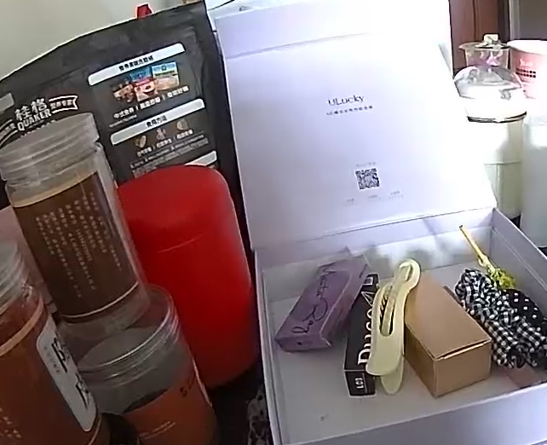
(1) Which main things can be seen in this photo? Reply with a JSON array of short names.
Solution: ["open white gift box", "purple packet", "black carton", "pale yellow hair clip", "plain brown box", "black-and-white checked scrunchie", "red canister", "clear jars with brown labels", "black Quaker bag"]
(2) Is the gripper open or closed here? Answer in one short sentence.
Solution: No gripper fingers or jaws can be made out in the photo, so it can't be told.
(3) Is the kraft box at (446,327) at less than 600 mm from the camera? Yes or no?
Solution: yes
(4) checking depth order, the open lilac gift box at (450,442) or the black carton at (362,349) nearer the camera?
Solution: the open lilac gift box
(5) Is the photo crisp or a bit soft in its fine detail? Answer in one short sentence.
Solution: It is a bit soft, with much of the small print smeared and hard to read.
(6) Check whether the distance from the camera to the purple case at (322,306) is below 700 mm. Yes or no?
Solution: yes
